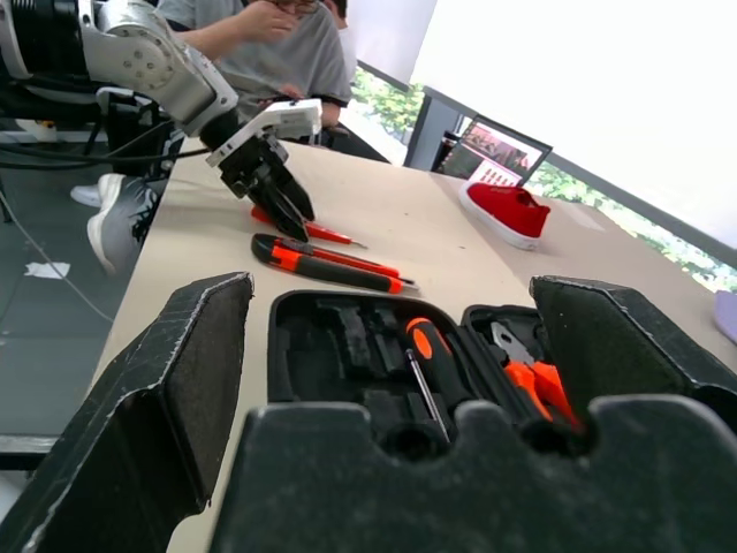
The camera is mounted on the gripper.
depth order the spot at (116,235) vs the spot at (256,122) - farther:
The spot at (116,235).
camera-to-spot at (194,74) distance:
37.1 centimeters.
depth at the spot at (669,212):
81.4 centimeters.
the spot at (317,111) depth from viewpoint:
40.3 centimeters.
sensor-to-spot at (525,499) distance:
4.2 centimeters.
